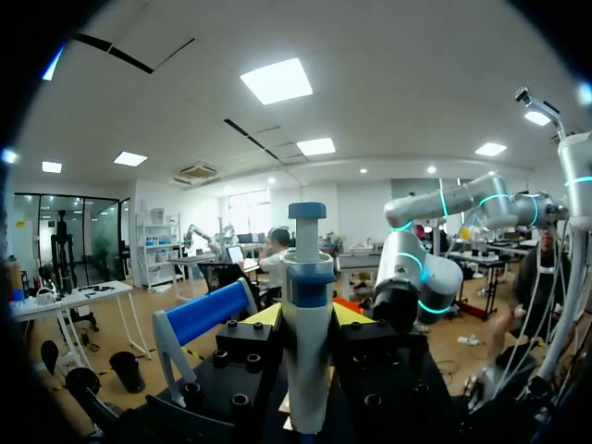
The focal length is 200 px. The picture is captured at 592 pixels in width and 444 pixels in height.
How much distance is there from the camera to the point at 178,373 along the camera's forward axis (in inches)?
43.13

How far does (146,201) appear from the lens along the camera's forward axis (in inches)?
140.89

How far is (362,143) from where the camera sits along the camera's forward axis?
3195 millimetres

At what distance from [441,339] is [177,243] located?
5450 mm

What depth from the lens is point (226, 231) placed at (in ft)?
11.447

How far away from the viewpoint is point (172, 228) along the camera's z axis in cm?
431.6

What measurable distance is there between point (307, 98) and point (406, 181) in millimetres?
4356

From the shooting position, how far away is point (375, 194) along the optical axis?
5.266m

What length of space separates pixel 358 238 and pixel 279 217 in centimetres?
231.8

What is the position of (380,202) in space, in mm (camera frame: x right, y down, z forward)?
(2130, -831, 5245)

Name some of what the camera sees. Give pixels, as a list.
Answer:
- white-and-blue plastic pipette (307, 278)

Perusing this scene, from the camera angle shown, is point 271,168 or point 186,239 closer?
point 186,239

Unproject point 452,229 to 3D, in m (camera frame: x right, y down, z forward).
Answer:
(4.444, -0.048, 4.719)

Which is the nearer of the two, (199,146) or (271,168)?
(199,146)

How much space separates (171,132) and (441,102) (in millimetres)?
3643

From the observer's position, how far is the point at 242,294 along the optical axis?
48.4cm

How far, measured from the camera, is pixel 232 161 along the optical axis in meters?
3.620

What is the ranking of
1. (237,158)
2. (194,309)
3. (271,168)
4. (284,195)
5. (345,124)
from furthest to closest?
1. (284,195)
2. (271,168)
3. (237,158)
4. (345,124)
5. (194,309)
